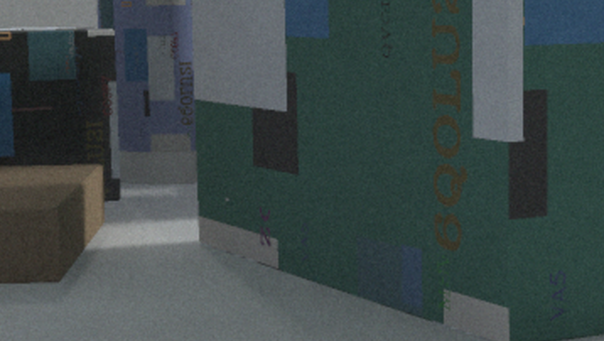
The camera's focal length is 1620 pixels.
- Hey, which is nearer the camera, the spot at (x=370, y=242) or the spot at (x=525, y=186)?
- The spot at (x=525, y=186)
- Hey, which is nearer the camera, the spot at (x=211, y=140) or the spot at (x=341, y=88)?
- The spot at (x=341, y=88)
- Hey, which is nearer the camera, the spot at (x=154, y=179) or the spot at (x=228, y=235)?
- The spot at (x=228, y=235)
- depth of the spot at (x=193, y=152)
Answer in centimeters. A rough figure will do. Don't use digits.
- Seventy-six centimetres
